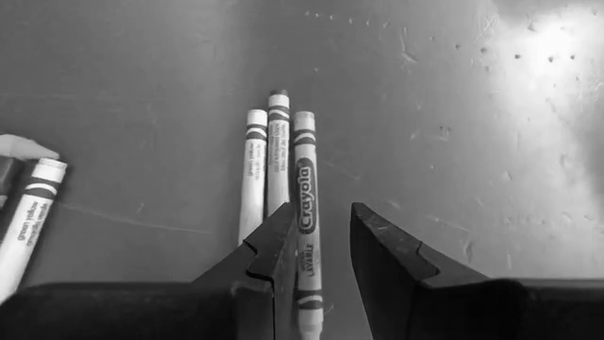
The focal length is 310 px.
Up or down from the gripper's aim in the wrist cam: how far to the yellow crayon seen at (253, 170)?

1.3 centimetres up

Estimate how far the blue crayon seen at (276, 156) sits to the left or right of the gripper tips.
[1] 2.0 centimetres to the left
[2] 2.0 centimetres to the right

1

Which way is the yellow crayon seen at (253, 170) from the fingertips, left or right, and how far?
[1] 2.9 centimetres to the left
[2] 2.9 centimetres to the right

1

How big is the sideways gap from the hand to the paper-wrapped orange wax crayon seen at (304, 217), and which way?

0.9 centimetres to the left

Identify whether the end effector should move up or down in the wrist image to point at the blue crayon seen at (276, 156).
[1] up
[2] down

1

